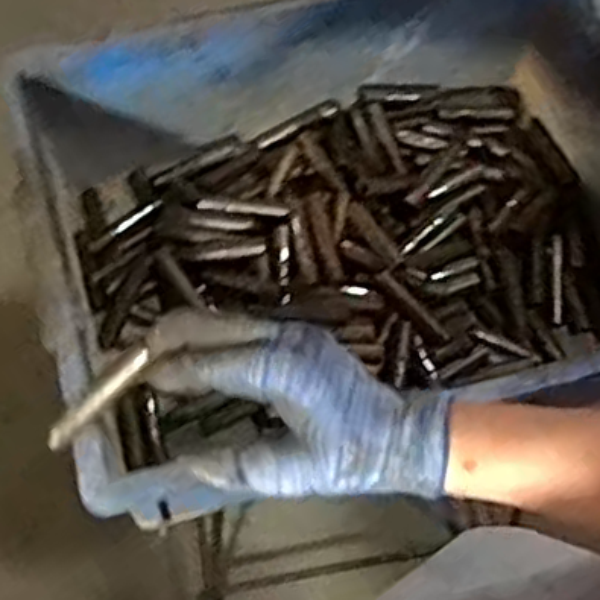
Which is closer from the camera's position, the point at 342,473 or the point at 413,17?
the point at 342,473

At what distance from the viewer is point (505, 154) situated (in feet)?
2.883

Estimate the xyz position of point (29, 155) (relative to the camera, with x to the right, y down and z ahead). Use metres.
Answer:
(-0.196, -0.105, 0.698)

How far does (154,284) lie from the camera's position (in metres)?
0.805

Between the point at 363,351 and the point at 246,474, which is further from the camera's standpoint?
the point at 363,351

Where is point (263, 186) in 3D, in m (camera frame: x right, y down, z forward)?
(-0.032, -0.100, 0.851)

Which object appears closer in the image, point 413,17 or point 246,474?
point 246,474

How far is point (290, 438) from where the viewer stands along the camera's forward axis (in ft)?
1.481

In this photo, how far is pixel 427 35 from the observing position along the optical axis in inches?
32.75

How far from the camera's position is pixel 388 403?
1.580ft

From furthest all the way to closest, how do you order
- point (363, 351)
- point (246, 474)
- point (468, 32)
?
point (468, 32), point (363, 351), point (246, 474)

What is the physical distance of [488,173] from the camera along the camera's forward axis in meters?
0.853

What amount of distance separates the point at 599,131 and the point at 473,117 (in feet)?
0.468

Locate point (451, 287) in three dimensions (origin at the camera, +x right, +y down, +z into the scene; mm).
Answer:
(125, -10, 802)

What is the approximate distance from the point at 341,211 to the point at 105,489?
1.063 feet

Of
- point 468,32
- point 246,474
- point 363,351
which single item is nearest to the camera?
point 246,474

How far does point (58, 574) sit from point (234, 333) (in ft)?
3.545

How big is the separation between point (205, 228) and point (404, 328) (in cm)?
18.8

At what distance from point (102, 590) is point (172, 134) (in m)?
0.834

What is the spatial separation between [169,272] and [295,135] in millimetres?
167

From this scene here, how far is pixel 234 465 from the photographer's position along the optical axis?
1.472 ft

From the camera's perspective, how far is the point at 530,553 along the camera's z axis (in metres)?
0.555

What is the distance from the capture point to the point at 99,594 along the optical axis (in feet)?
4.667
